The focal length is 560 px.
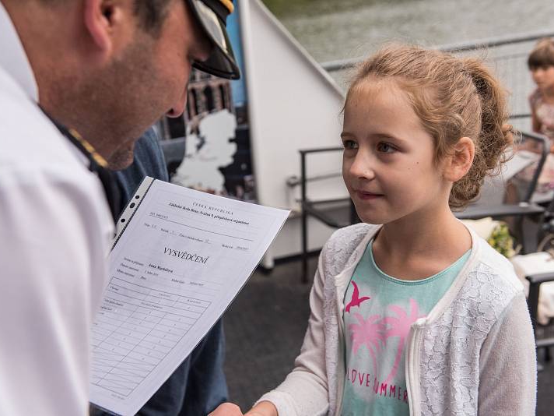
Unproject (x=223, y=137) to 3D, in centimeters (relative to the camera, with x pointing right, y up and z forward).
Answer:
(-28, 37, 297)

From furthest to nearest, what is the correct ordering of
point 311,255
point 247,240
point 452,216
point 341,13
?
point 341,13, point 311,255, point 452,216, point 247,240

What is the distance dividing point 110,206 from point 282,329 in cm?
197

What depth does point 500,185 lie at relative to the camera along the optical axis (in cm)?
251

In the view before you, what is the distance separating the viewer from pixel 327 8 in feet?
27.0

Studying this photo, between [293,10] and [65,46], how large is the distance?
20.9 ft

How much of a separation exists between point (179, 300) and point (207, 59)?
34 centimetres

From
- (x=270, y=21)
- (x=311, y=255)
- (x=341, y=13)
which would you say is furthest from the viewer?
(x=341, y=13)

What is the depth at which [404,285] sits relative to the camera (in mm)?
969

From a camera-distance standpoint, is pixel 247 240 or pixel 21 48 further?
pixel 247 240

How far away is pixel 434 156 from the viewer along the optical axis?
930 mm

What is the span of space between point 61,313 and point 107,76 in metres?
0.29

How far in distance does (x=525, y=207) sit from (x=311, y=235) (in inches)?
60.1

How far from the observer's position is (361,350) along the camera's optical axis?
0.97m

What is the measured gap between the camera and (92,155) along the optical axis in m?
0.60

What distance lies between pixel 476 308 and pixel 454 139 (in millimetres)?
282

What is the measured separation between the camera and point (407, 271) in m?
0.98

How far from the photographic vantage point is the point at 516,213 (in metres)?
2.19

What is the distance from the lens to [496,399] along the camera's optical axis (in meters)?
0.86

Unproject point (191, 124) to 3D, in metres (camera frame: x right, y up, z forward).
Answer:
(-0.43, 0.42, 2.85)

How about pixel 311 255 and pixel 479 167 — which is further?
pixel 311 255

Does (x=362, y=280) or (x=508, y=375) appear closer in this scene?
(x=508, y=375)

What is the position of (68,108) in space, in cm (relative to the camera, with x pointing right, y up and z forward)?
(-24, 11, 64)
